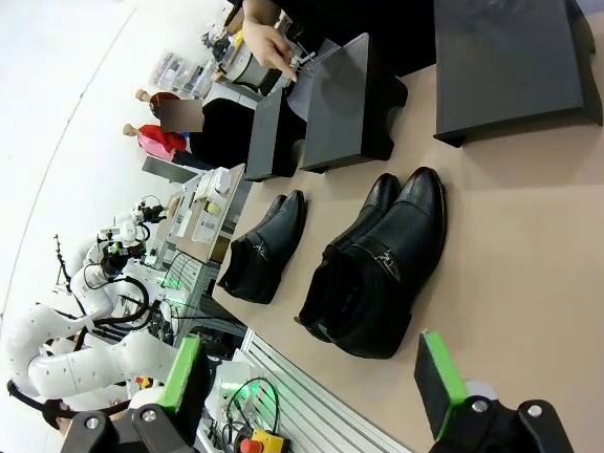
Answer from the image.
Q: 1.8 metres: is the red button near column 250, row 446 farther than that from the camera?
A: nope
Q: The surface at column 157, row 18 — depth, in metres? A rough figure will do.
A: The camera is 4.96 metres from the surface at column 157, row 18.
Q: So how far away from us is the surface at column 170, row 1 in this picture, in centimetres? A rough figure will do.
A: Estimated at 504 centimetres.
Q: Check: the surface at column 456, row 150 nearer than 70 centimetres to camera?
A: yep
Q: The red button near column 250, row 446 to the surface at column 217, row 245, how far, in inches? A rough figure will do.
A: Around 57 inches, point to point.
